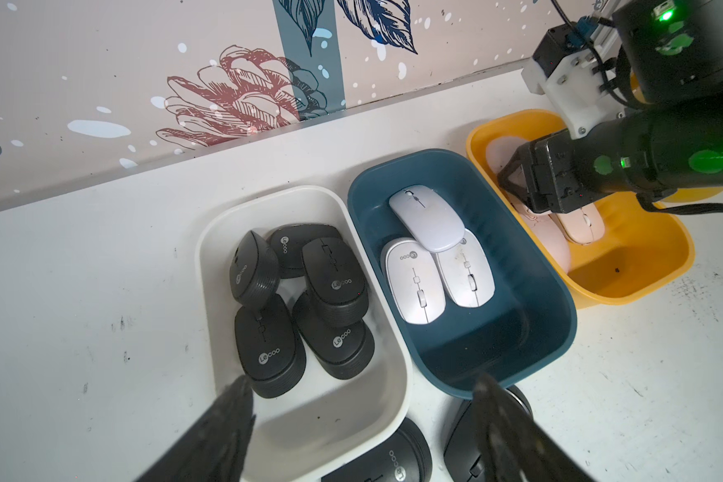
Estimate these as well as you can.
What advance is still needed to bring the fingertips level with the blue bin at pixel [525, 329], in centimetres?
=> ~16.3 centimetres
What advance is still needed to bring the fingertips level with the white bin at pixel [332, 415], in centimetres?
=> ~10.2 centimetres
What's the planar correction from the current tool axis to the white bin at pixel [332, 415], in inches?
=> left: 1.1 inches, down: 7.3 inches
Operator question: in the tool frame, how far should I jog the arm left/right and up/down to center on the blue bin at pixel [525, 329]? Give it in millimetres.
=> right: 180 millimetres, down: 143 millimetres
